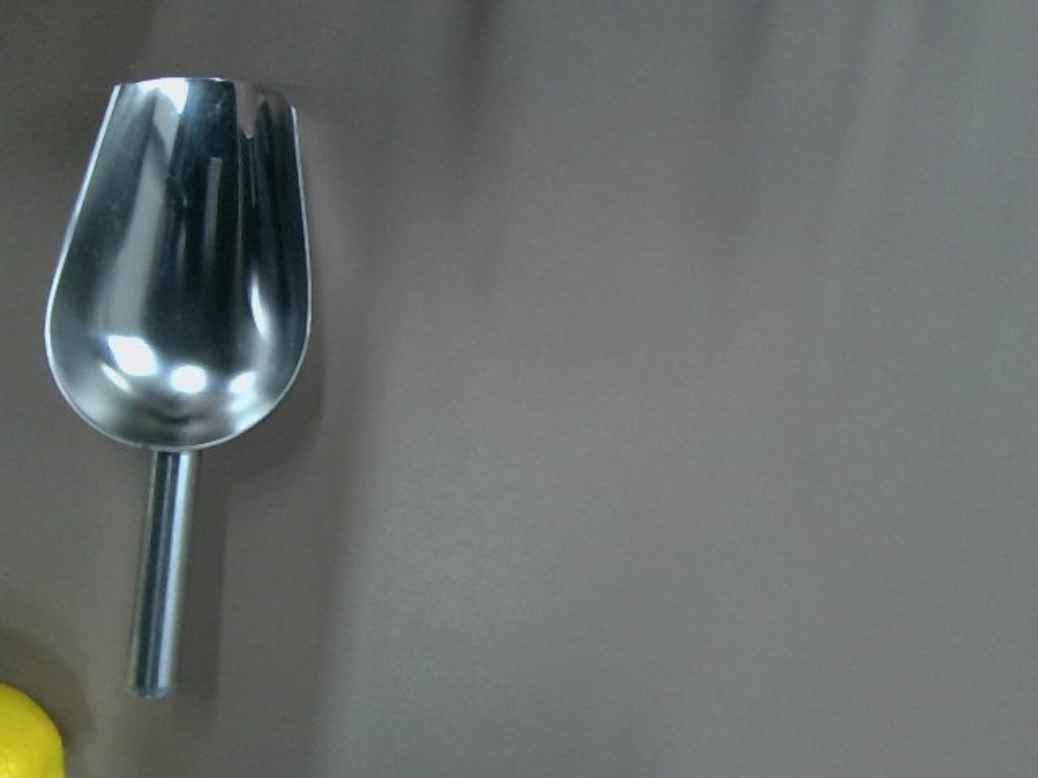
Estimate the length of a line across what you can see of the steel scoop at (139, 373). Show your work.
Physical size ≈ 8.4 cm
Edge pixels: (48, 348), (270, 410)
Apparent size = √((270 - 48)² + (410 - 348)²) = 230 px
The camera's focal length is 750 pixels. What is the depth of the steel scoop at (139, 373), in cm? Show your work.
Distance from the camera = focal length · physical size / apparent size = 750 · 8.4 / 230 = 27.4 cm
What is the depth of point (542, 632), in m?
0.347
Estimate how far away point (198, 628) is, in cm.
34.1
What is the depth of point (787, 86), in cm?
31.1
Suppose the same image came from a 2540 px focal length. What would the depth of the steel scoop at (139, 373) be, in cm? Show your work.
Distance from the camera = focal length · physical size / apparent size = 2540 · 8.4 / 230 = 92.8 cm
